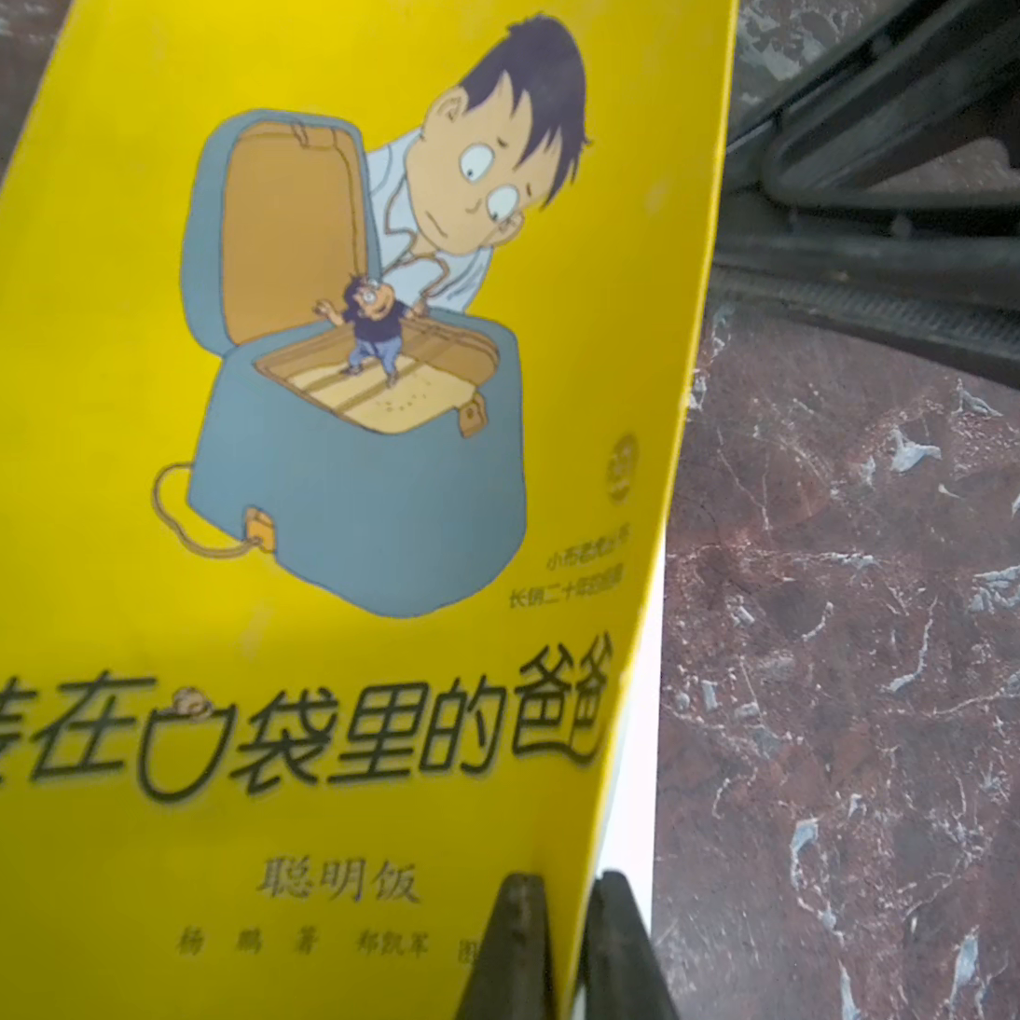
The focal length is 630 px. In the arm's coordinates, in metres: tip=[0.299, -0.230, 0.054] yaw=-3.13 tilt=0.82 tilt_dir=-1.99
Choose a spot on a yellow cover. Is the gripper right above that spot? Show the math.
Yellow cover: pixel (211, 709)
Spot straight below the gripper: (479, 849)
Offset right in the image ≈ -0.053 m
Offset up in the image ≈ 0.027 m
Image right, in the arm's axes = (cos(yaw), sin(yaw)) = (cos(-3.13), sin(-3.13)) = (-1.000, -0.012)
Image up, in the arm's axes = (-sin(yaw), cos(yaw)) = (0.012, -1.000)
Move = offset right × image right + offset up × image up = -0.053 × (-1.000, -0.012) + 0.027 × (0.012, -1.000) = (0.053, -0.026) m
New position = tip + move = (0.299, -0.230) + (0.053, -0.026) = (0.352, -0.256) m
Length of the move = √(0.053² + (-0.026)²) = 0.059 m
Lined up (within 0.02 m)? 0.059 ≥ 0.02, so no
